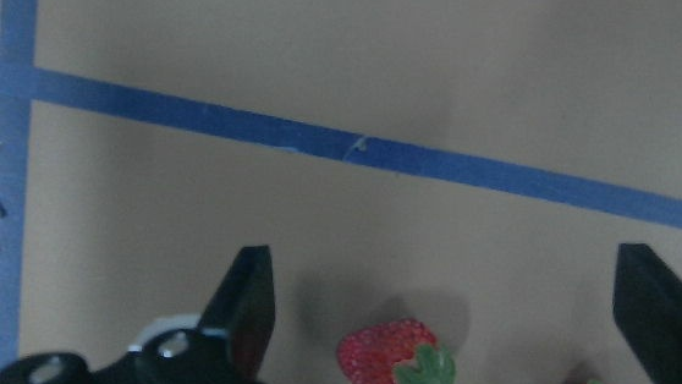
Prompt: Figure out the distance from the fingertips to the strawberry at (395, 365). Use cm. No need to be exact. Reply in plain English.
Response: About 4 cm from the strawberry at (395, 365).

